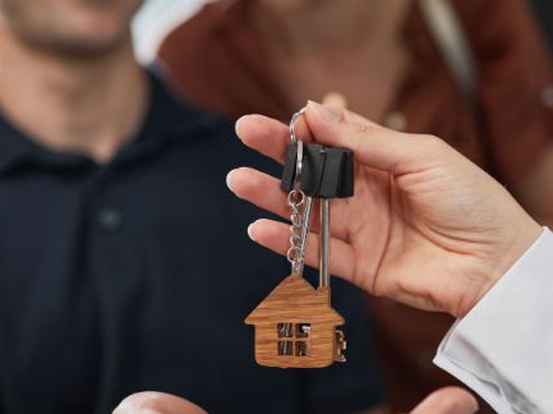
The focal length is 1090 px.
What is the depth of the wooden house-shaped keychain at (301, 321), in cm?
48.2
